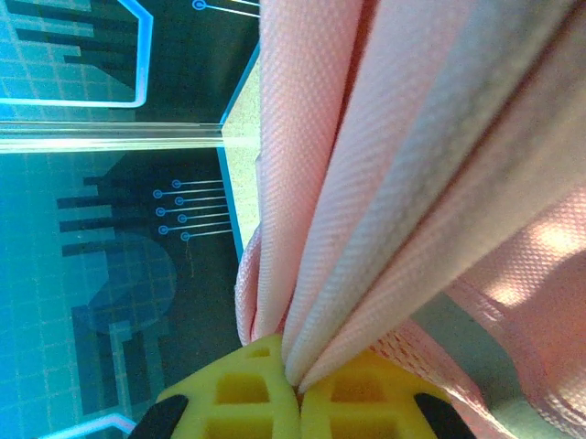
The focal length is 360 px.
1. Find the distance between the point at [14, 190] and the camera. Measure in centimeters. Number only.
61.3
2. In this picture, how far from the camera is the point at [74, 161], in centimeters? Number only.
66.3
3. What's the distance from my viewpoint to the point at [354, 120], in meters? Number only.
0.059
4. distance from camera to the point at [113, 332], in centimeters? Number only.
62.0
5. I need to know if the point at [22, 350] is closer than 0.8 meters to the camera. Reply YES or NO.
YES
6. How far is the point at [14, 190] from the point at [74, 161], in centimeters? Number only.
10.7
